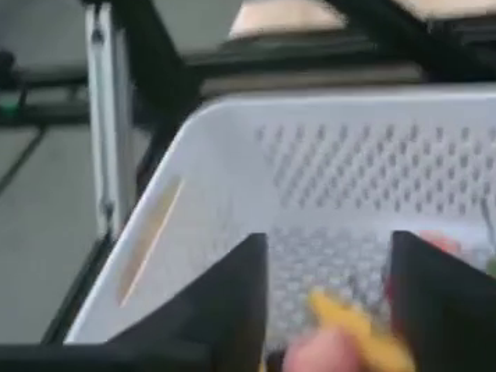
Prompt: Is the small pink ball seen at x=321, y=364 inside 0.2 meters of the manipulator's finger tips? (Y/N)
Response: Y.

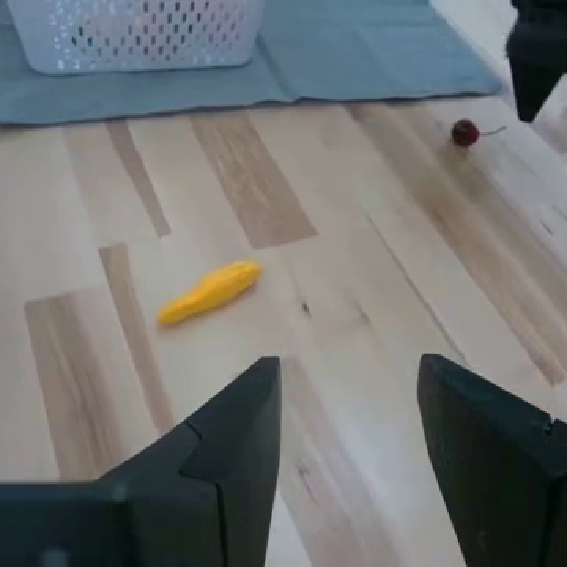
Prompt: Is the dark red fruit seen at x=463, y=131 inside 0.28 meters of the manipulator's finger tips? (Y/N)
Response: N.

